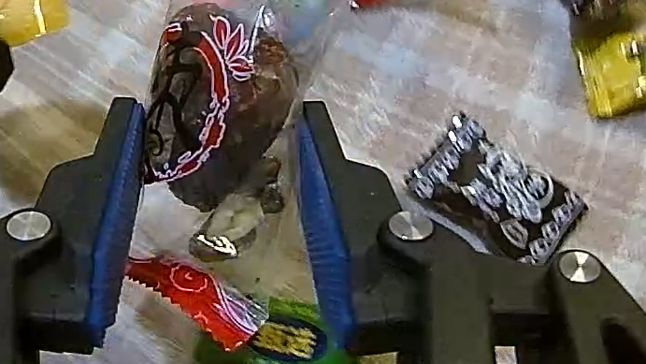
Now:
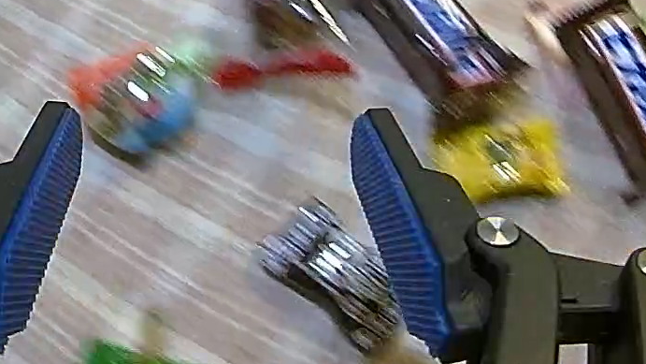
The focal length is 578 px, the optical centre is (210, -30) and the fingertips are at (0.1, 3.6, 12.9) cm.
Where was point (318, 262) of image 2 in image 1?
[472, 182]
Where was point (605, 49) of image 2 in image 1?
out of view
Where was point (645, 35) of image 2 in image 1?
out of view
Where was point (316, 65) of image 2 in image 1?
out of view
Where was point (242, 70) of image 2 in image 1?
out of view
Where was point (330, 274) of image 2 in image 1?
[487, 195]
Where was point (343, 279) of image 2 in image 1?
[502, 200]
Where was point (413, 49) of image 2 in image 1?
out of view
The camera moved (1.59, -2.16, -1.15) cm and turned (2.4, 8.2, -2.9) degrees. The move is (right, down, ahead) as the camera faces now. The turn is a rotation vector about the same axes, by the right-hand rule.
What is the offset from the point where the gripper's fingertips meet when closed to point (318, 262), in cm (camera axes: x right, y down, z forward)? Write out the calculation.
Same point in image 1: (472, 182)
Lens distortion: too large to triangulate
Depth ≈ 16.0 cm
Right of the camera ≈ 3.3 cm
Down from the camera ≈ 9.0 cm
From the fingertips = (right, down, depth) - fingertips = (3.3, 9.0, 16.0) - (0.1, 3.6, 12.9) = (3.2, 5.4, 3.1) cm
Between the fingers? no
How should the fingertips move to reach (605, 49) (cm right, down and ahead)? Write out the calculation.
Same point in image 1: out of view, so can't triangulate
Depth ≈ 17.2 cm
Right of the camera ≈ 14.3 cm
Down from the camera ≈ 2.8 cm
From the fingertips = (right, down, depth) - fingertips = (14.3, 2.8, 17.2) - (0.1, 3.6, 12.9) = (14.2, -0.8, 4.3) cm
Between the fingers? no
